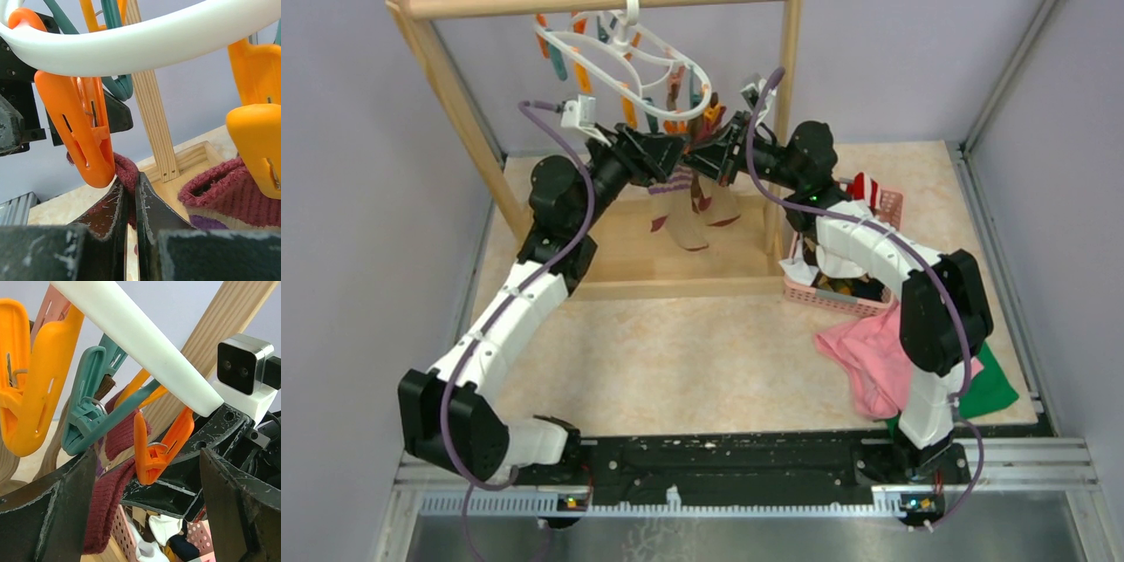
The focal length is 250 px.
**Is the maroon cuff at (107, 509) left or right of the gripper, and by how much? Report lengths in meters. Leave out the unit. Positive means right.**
-0.02

